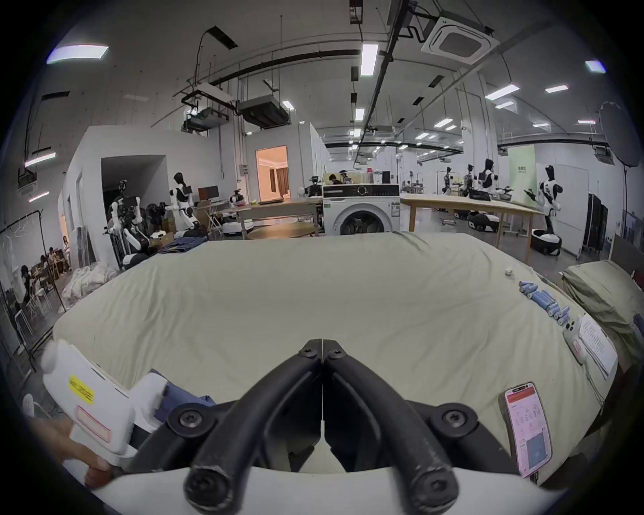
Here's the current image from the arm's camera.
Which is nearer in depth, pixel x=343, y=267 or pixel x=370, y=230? pixel x=343, y=267
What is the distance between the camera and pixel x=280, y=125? 5.31 m
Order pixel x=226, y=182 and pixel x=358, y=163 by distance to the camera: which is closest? pixel x=226, y=182
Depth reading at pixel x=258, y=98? 3.76 m
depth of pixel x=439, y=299 0.40 m
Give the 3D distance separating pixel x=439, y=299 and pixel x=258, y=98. 5.88 m
